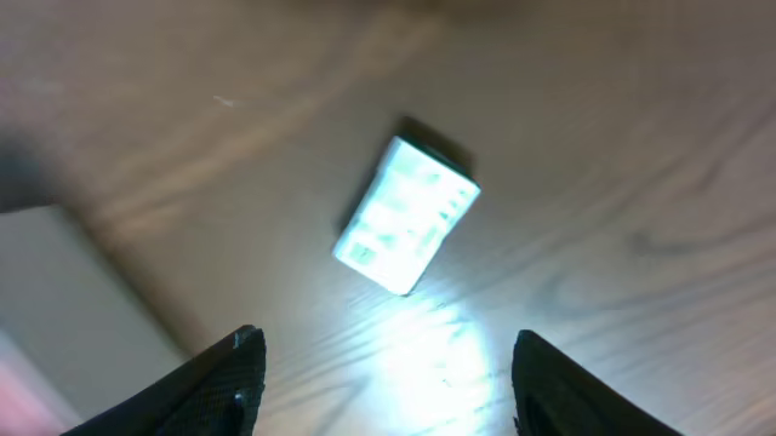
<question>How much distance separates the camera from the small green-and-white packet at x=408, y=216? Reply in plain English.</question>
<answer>Roughly 243 millimeters from the viewpoint.</answer>
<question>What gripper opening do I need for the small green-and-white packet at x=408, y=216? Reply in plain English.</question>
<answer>56 millimeters</answer>
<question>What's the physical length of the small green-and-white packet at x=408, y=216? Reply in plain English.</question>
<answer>I'd say 86 millimeters.</answer>
